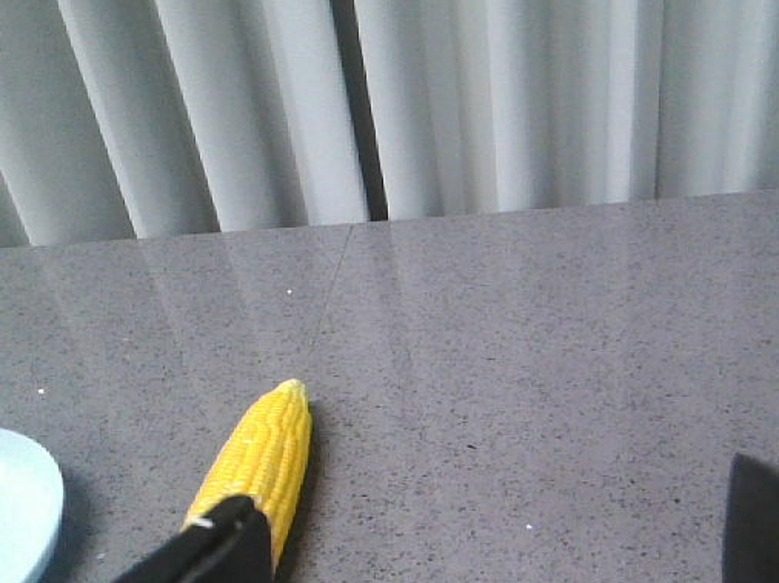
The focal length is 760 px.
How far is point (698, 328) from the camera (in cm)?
56.2
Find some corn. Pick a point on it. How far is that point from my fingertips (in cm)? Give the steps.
Where the fingertips would meet: at (507, 543), depth ≈ 11.7 cm
Corn: at (262, 462), depth ≈ 40.2 cm
Ahead = object depth − fingertip depth = 40.2 − 11.7 = 28.5 cm
Right of the fingertips ≈ -12.2 cm
Down from the fingertips ≈ 3.5 cm
Straight-line distance = √(ahead² + right² + down²) = √(28.5² + (-12.2)² + 3.5²) = 31.2 cm
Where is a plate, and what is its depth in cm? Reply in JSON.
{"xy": [33, 493], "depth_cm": 44.1}
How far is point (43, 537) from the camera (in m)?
0.411
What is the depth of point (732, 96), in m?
0.725
